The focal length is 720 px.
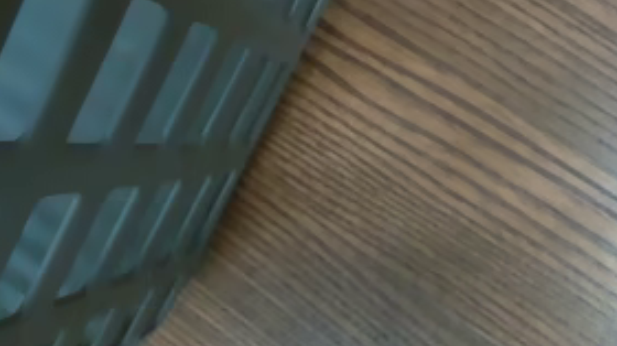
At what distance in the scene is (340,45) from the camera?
25.9 cm

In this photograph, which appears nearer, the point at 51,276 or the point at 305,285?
the point at 51,276

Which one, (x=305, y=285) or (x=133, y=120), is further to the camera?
(x=305, y=285)

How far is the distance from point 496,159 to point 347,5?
7.5 cm

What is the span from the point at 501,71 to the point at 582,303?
3.29 inches

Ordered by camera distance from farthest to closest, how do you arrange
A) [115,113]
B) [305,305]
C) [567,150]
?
[305,305] > [567,150] > [115,113]

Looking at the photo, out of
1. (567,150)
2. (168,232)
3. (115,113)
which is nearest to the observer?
(115,113)

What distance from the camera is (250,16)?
6.67 inches

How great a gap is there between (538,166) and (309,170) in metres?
0.08

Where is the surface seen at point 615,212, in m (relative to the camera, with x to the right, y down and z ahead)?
(0.103, 0.013, 0.230)

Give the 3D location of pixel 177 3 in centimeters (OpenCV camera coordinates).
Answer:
(-2.2, -2.9, 13.2)

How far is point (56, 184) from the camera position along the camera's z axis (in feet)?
0.41

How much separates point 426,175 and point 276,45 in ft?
0.26

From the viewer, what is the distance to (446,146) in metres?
0.25

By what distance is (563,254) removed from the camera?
235mm

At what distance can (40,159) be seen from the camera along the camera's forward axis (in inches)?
4.69

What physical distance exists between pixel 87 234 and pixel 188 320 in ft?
0.45

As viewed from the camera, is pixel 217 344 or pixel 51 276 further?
pixel 217 344

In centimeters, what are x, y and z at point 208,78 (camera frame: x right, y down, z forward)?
(-2.2, -2.0, 16.5)

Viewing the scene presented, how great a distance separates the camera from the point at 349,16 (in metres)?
0.26

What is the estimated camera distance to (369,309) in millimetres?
254

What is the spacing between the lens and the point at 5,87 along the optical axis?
10.42 inches

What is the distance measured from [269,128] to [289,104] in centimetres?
1.2
